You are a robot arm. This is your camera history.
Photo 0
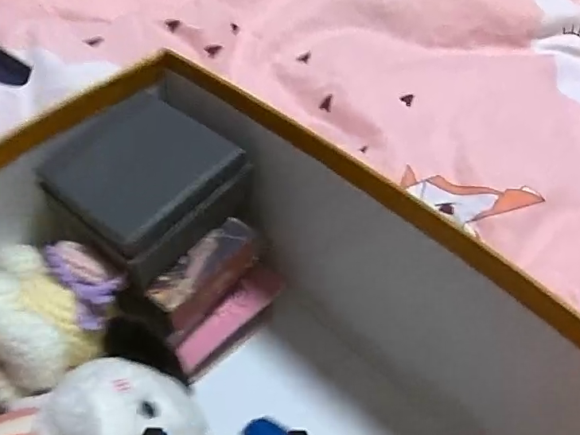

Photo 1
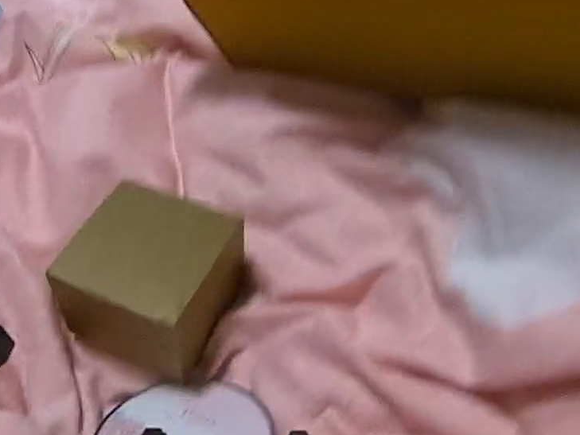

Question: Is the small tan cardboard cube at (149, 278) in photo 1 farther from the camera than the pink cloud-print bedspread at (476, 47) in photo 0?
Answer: No

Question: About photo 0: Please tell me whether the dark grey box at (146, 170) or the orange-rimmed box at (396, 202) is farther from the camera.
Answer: dark grey box

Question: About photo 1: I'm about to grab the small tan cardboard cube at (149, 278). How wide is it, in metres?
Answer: 0.069

